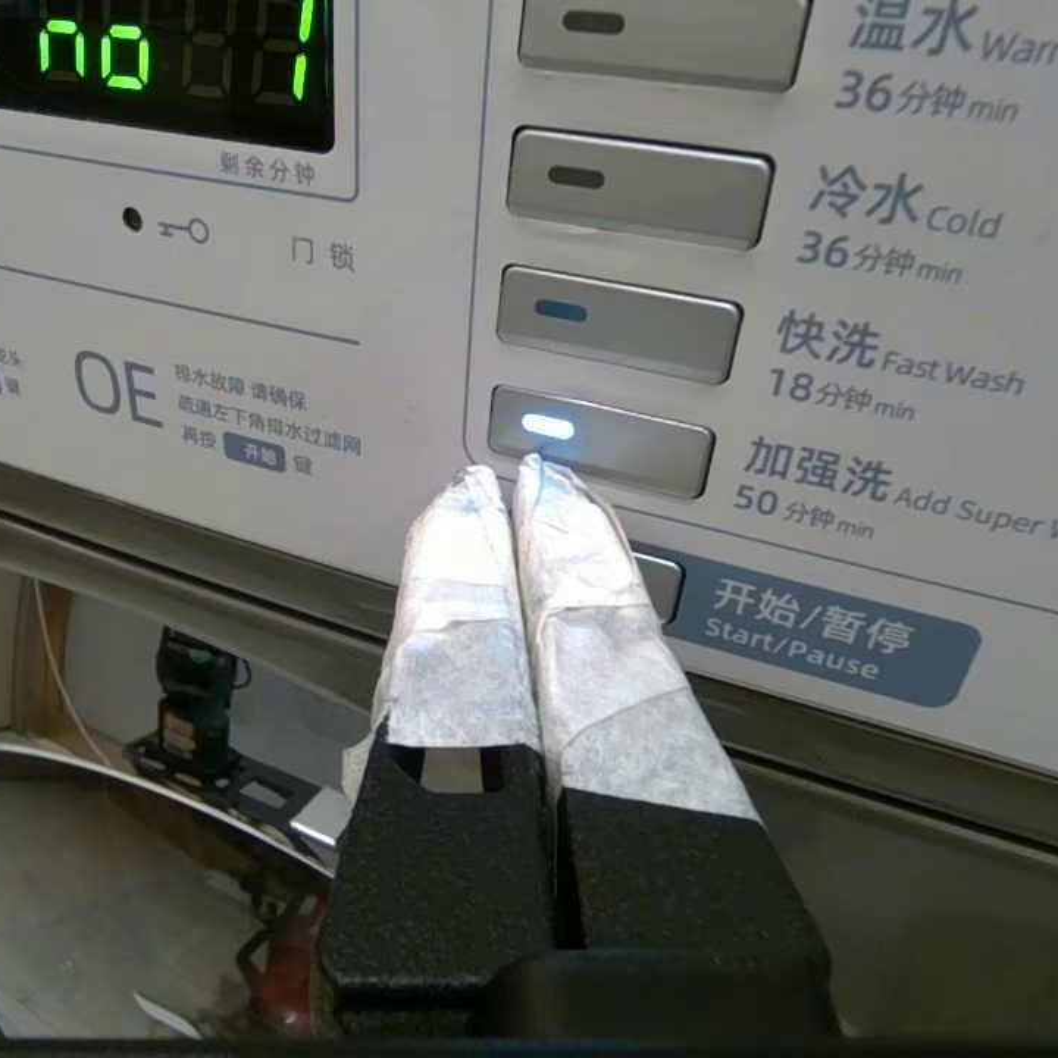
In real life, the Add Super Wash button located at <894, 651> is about 1.6 inches long.
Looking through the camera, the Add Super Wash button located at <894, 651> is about 5.3 inches away.
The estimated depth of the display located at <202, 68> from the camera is 5.3 inches.
